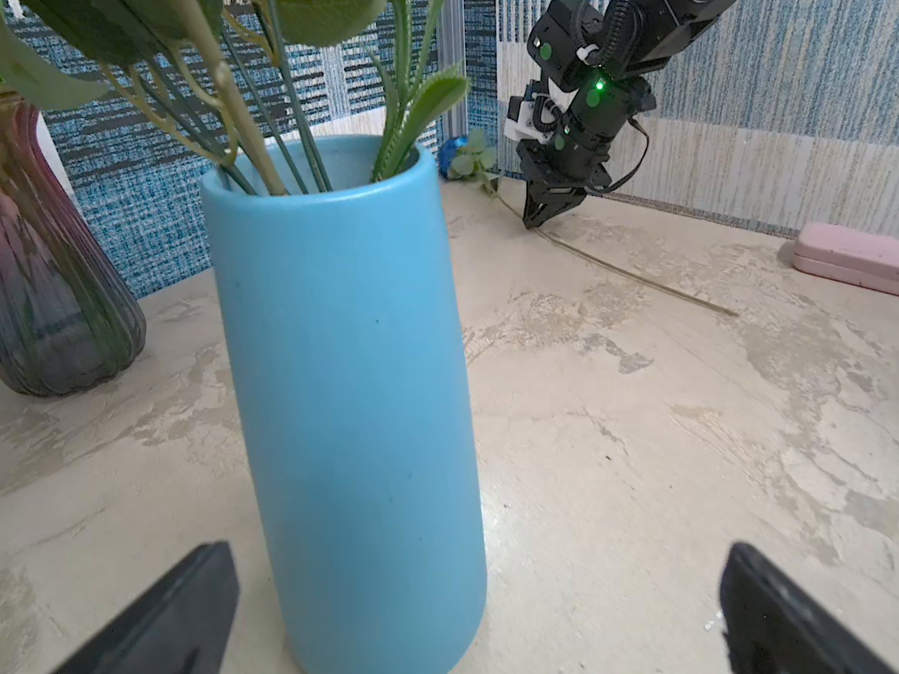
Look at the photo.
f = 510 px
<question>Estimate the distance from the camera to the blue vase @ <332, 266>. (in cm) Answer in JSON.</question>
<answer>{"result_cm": 14.0}</answer>
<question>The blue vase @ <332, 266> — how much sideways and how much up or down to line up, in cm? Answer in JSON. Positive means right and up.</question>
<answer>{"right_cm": -3.7, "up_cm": 2.9}</answer>
